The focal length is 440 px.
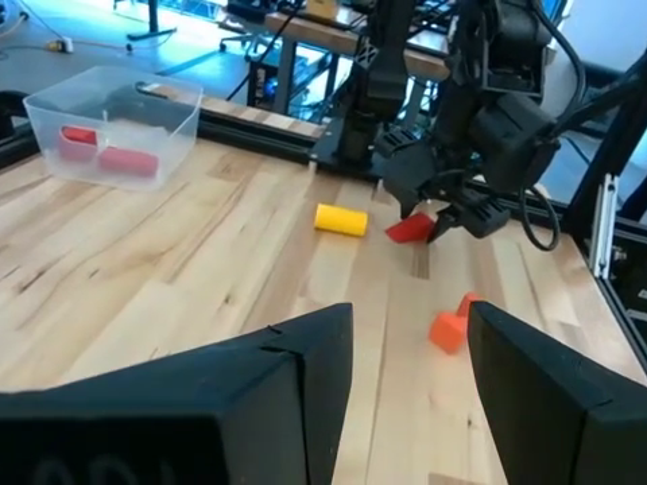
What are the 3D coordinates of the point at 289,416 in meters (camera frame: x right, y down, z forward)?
(-0.004, 0.022, 0.057)

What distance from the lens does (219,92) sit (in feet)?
10.626

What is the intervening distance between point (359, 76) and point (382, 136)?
4.36 inches

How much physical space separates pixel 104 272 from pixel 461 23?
15.48 inches

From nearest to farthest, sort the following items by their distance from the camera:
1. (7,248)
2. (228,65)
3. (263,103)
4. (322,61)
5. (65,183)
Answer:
1. (7,248)
2. (65,183)
3. (263,103)
4. (322,61)
5. (228,65)

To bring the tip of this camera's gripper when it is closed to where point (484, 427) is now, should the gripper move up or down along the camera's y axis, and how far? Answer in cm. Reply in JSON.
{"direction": "down", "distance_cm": 12.8}

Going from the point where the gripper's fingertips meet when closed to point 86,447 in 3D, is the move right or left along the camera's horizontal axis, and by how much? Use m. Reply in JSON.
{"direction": "left", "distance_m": 0.041}

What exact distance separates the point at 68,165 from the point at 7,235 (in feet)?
0.393

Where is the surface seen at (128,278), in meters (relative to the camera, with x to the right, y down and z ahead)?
(-0.173, 0.032, 0.410)

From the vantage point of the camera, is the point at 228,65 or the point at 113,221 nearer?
the point at 113,221

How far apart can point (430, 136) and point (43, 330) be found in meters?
0.382

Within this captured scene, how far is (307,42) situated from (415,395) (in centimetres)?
173.4

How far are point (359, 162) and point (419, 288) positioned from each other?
0.863 ft

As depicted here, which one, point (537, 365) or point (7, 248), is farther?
point (7, 248)

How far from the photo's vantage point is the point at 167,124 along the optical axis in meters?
0.681

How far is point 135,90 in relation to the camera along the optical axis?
2.226 ft

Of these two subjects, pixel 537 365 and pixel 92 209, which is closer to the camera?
pixel 537 365

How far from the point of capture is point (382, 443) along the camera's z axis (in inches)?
12.19

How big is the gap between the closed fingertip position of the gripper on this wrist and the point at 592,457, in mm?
57

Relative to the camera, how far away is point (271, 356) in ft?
0.212

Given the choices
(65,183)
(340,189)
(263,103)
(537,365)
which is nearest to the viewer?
(537,365)

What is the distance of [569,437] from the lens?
58 mm

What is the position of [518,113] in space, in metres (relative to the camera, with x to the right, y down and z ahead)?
(0.170, -0.112, 0.364)

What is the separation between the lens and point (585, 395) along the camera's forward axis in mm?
58

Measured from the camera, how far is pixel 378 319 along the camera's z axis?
41.9cm

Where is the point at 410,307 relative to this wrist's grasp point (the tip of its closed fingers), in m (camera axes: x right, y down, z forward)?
(0.068, 0.047, 0.333)

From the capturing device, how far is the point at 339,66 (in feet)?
9.154
